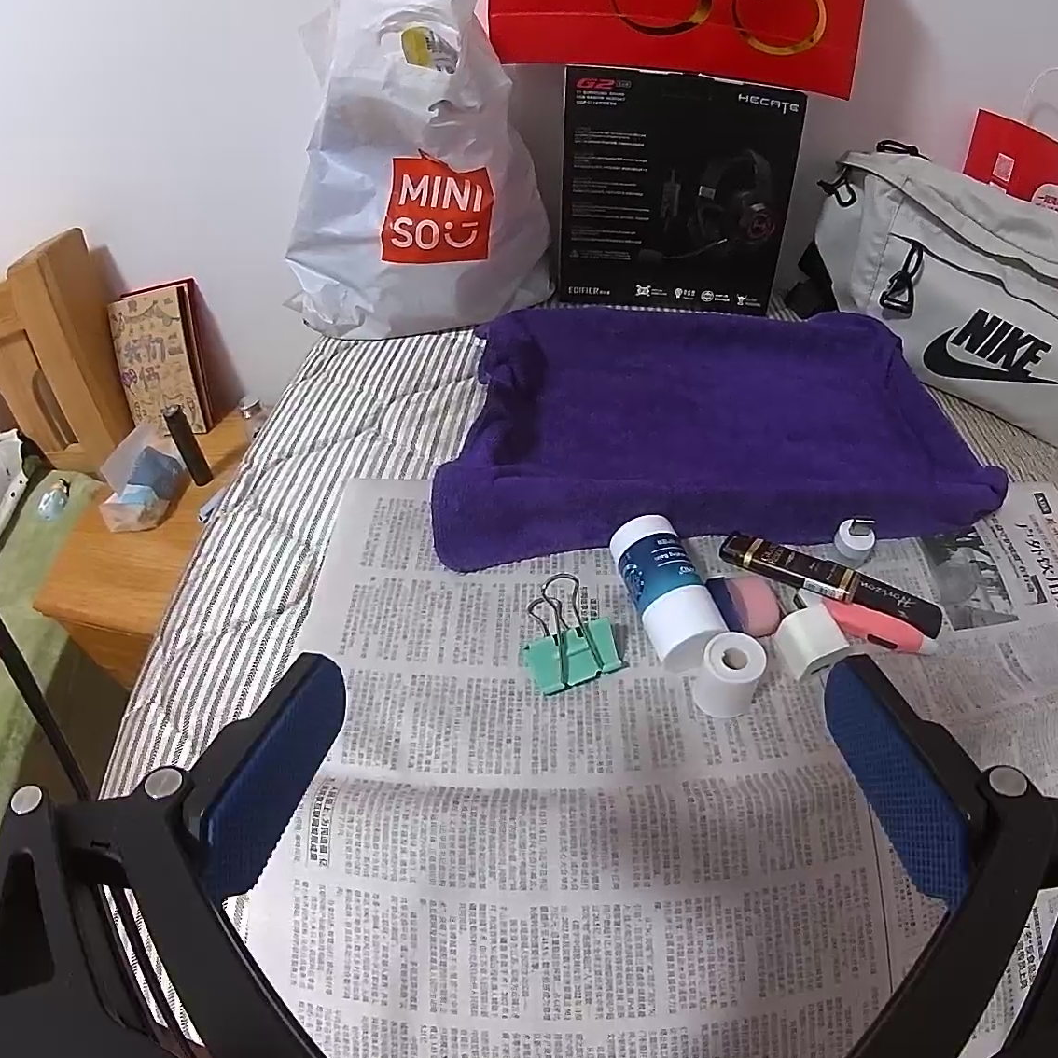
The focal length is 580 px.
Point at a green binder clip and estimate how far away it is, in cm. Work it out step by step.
Position in the image: (577, 653)
Edge pixels: (522, 647), (599, 617)
Span in pixels = sqrt((599 - 522)**2 + (647 - 617)**2) = 83 px
Actual span ~ 3.9 cm
Distance = focal length * actual span / span in pixels = 580 * 3.9 / 83 = 27.3 cm
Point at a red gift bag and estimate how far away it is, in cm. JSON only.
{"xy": [1012, 156], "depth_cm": 38.3}
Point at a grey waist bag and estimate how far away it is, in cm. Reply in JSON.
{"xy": [1012, 312], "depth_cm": 38.2}
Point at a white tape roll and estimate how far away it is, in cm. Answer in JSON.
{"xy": [732, 665], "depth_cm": 25.0}
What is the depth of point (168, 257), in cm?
56.0
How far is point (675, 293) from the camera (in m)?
0.53
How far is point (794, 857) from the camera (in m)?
0.19
